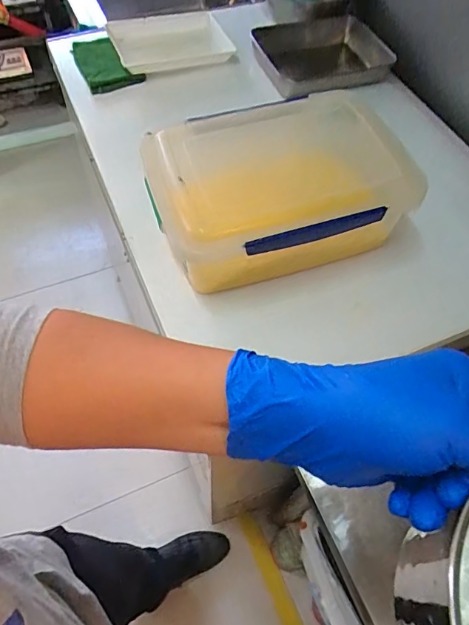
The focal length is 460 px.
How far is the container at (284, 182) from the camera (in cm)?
67.8
